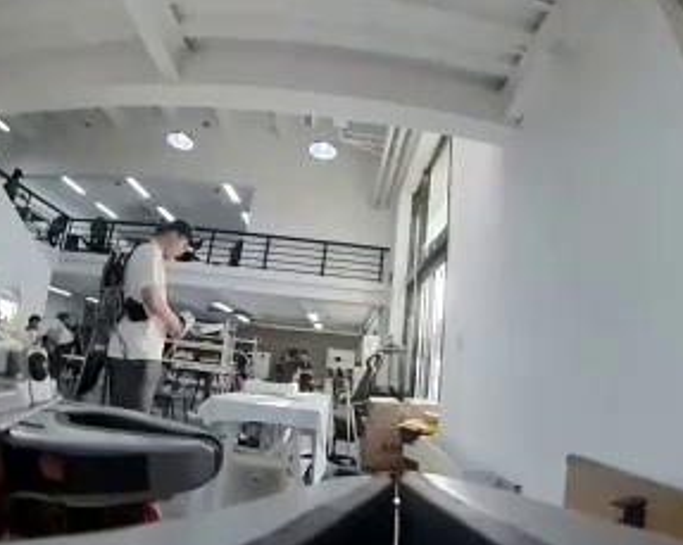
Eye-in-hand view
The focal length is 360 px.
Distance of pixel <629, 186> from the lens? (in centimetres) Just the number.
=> 97
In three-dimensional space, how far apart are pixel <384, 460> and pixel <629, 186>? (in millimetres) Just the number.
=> 2967
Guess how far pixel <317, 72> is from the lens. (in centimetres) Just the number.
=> 196
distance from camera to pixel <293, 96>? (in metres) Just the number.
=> 1.97
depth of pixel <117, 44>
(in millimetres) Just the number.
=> 1984
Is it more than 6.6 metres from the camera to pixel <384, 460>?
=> No.
